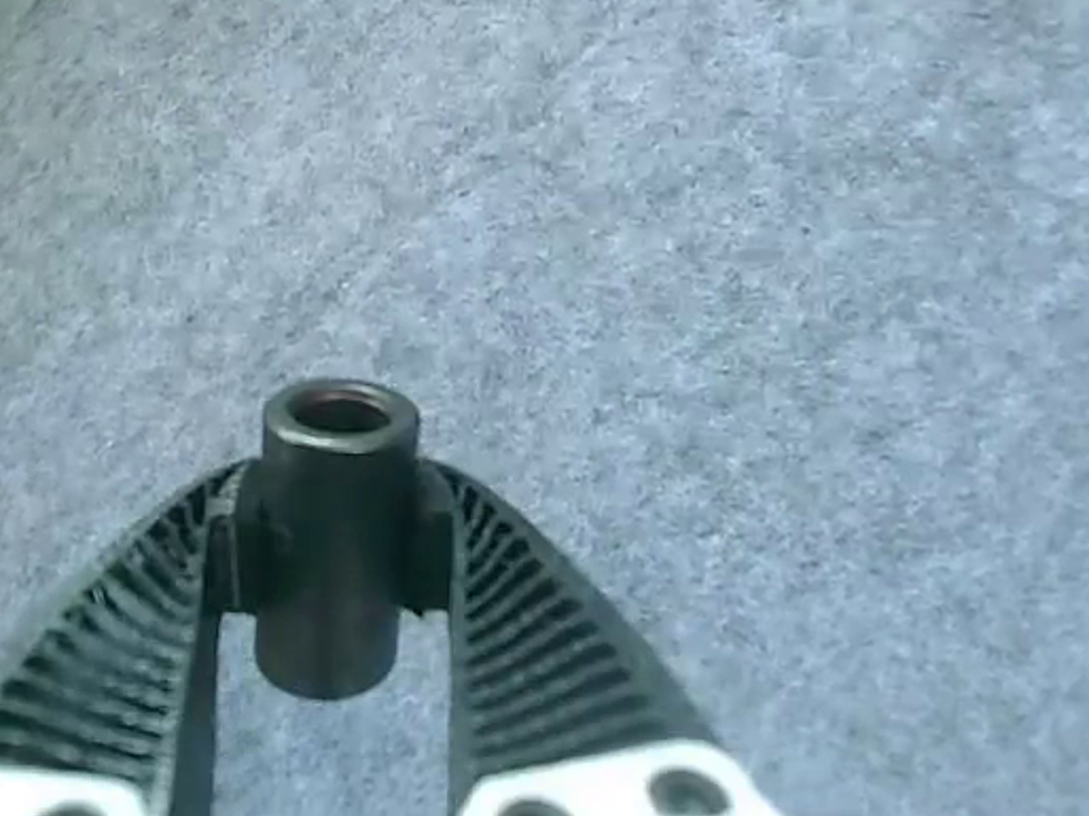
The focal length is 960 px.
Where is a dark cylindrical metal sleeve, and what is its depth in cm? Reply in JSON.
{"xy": [333, 473], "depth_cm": 11.1}
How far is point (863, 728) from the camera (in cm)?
15.1
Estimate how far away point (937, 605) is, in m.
0.153
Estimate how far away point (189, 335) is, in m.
0.220
